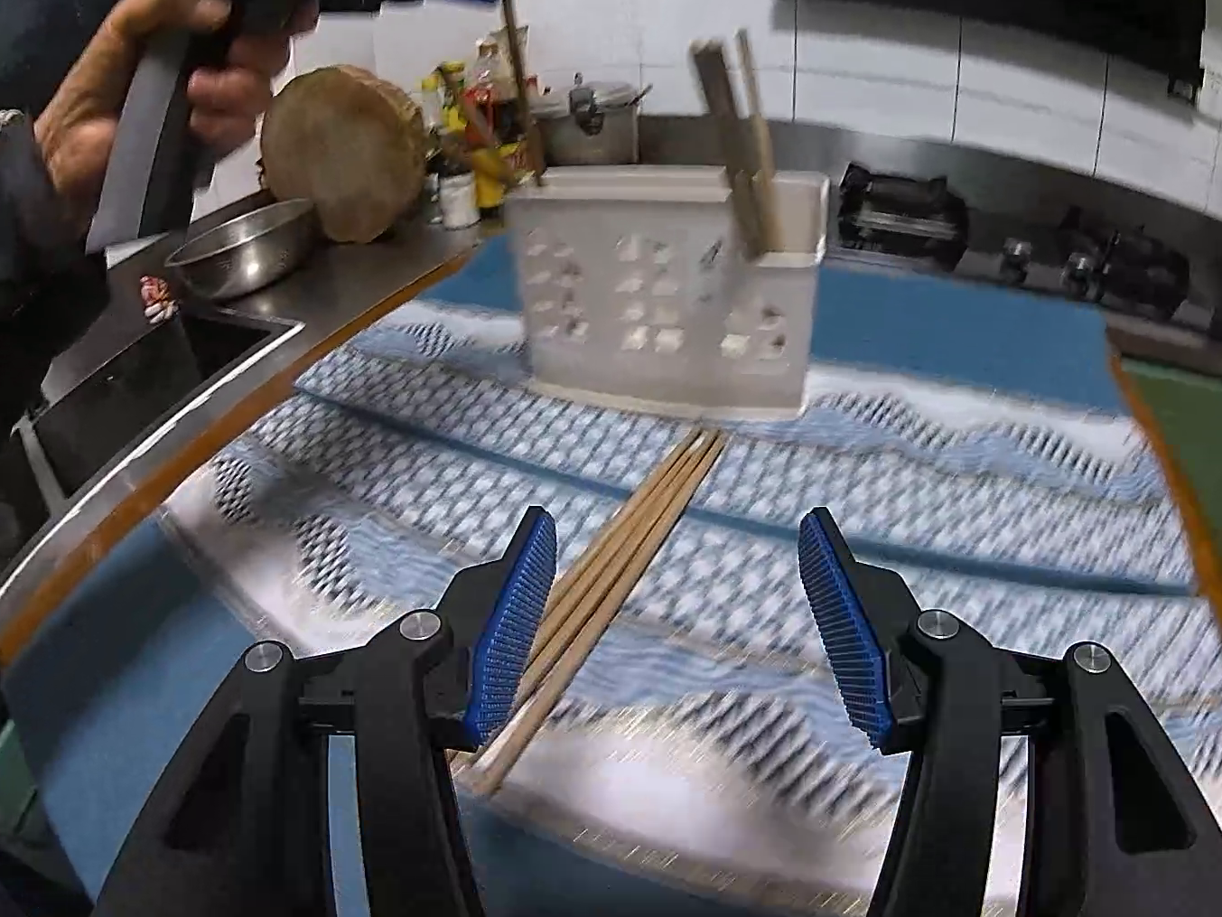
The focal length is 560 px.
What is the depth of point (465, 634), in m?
0.077
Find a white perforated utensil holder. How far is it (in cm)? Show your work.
Location: (665, 298)
Endpoints: (516, 279), (816, 299)
Size in the image = √((816 - 516)² + (299 - 279)²) = 301 px
Physical size ≈ 18.7 cm
Distance = focal length × physical size / size in the image = 560 × 18.7 / 301 = 34.8 cm
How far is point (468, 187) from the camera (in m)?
0.801
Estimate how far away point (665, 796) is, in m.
0.165
